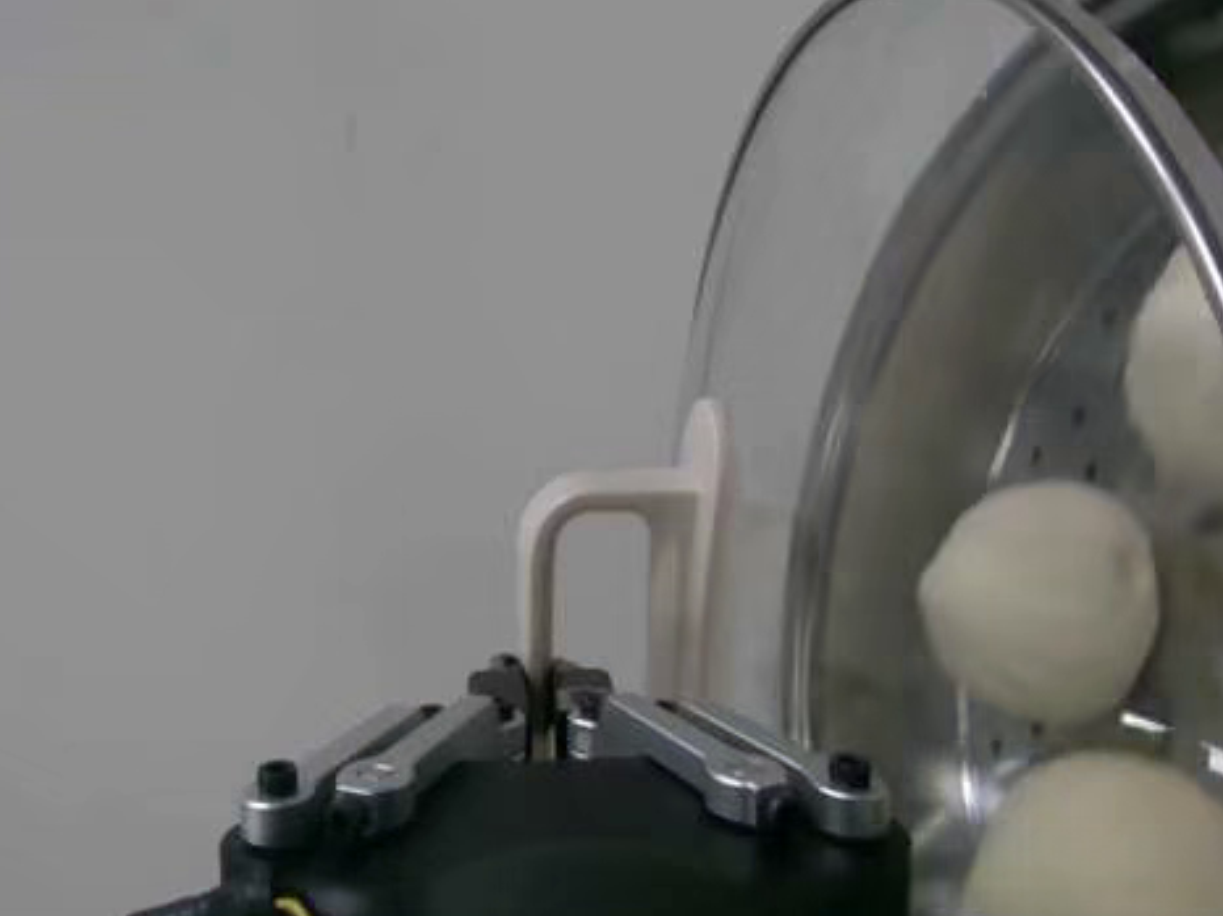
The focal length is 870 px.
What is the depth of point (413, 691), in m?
0.537
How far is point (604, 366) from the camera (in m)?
0.508
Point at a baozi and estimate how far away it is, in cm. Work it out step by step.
Location: (1037, 602)
Edges: (990, 705), (1098, 489)
Size in the image = √((1098 − 990)² + (705 − 489)²) = 241 px
Real size ≈ 7.5 cm
Distance = focal length × real size / size in the image = 870 × 7.5 / 241 = 27.1 cm
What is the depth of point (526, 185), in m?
0.495
